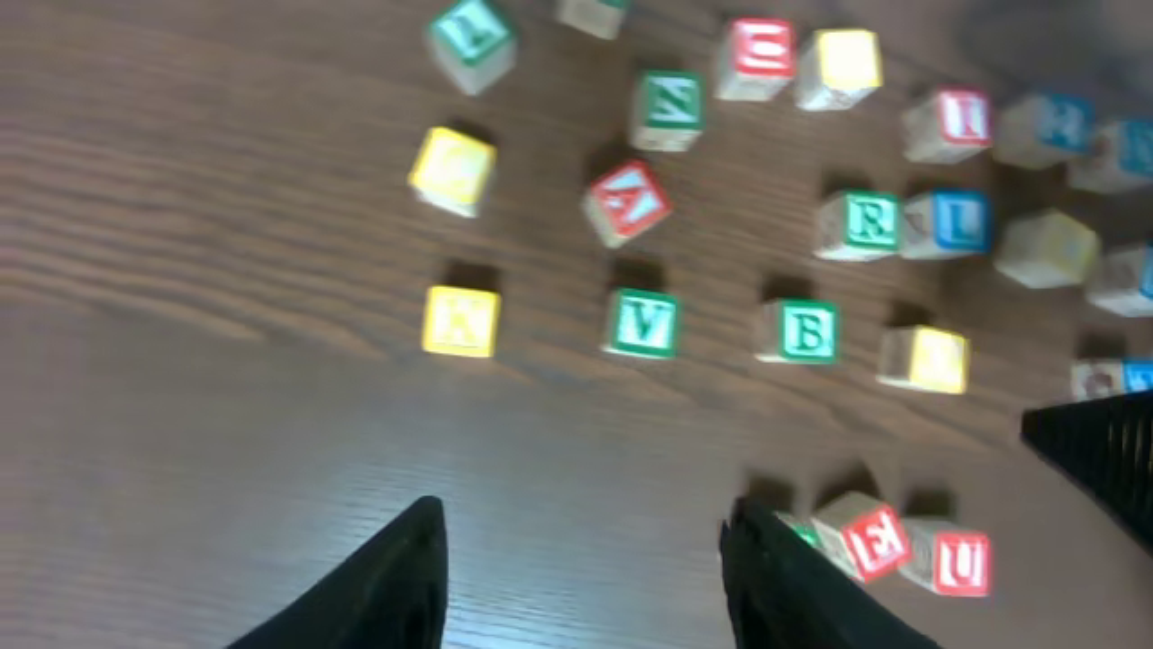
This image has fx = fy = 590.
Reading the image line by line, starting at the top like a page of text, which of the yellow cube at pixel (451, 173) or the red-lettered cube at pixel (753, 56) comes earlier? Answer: the red-lettered cube
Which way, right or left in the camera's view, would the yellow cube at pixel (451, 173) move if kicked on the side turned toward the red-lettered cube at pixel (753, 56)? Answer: left
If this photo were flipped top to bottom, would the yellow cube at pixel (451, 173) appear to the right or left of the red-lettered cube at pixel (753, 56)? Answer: left
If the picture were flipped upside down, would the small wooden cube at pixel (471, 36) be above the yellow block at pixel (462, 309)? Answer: no
